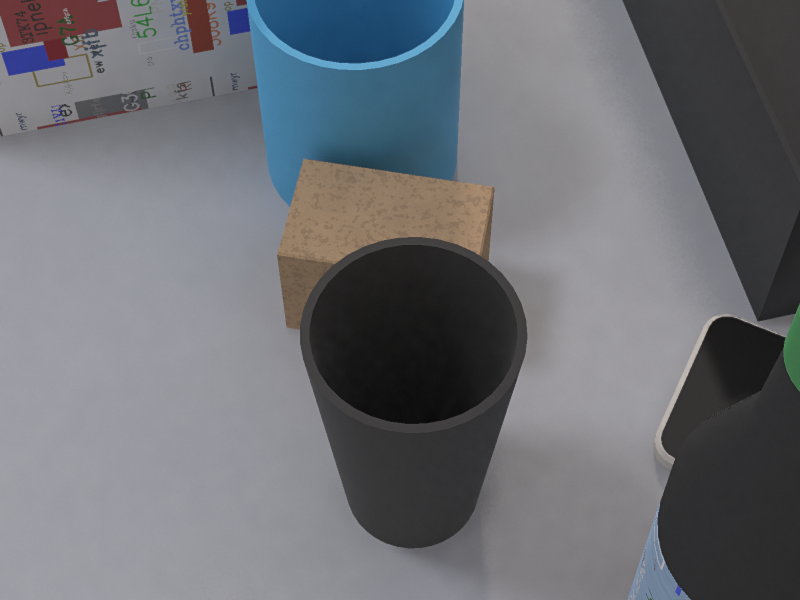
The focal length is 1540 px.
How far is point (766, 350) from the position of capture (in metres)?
0.588

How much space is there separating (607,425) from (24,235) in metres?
0.248

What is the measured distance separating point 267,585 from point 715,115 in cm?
25.1

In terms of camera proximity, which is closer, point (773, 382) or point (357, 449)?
point (773, 382)

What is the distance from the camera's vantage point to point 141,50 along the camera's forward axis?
0.630 m

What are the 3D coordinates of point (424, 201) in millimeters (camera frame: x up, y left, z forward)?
(37, -9, 571)

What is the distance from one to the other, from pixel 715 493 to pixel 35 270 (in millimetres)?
326

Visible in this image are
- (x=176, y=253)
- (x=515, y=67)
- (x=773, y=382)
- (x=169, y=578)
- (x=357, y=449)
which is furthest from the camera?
(x=515, y=67)

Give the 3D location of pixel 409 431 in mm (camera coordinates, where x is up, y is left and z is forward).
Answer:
(-39, -3, 454)

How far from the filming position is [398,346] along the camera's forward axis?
532 mm

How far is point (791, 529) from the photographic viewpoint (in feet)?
1.252

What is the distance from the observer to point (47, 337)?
602 millimetres

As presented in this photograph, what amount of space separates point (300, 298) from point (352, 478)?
0.095 meters

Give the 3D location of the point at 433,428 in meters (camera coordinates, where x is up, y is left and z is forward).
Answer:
(-0.038, -0.010, 0.454)

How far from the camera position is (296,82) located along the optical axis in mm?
556

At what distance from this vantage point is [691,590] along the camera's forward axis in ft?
1.376

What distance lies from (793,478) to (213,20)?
34.5 centimetres

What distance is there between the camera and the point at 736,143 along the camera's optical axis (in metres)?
0.588

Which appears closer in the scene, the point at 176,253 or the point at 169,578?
the point at 169,578

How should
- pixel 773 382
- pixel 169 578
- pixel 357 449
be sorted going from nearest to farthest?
pixel 773 382 < pixel 357 449 < pixel 169 578

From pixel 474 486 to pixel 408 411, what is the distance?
0.175ft

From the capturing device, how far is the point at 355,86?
0.549m

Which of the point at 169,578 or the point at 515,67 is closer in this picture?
the point at 169,578
